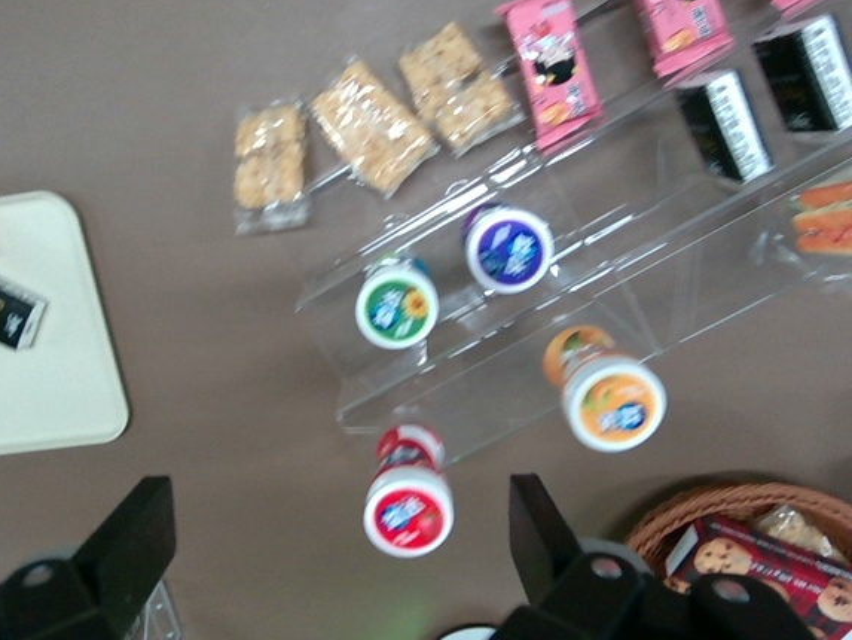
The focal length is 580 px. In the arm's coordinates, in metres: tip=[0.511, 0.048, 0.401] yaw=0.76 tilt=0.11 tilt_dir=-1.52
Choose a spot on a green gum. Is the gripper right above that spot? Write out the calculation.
Green gum: at (397, 305)
Where the gripper would land: (395, 288)
Gap right in the picture: about 0.002 m
Gap up in the picture: about -0.013 m
Picture right, in the arm's axes = (cos(yaw), sin(yaw)) = (cos(0.76), sin(0.76)) = (0.725, 0.689)
Picture up, in the arm's axes = (-sin(yaw), cos(yaw)) = (-0.689, 0.725)
Move = gap right * picture right + gap up * picture up = 0.002 * (0.725, 0.689) + (-0.013) * (-0.689, 0.725) = (0.010, -0.008) m
Target = tip + move = (0.511, 0.048) + (0.010, -0.008) = (0.521, 0.040) m
Length of the move = sqrt(0.010^2 + (-0.008)^2) = 0.013 m
Lined up (within 0.02 m)? 0.013 < 0.02, so yes
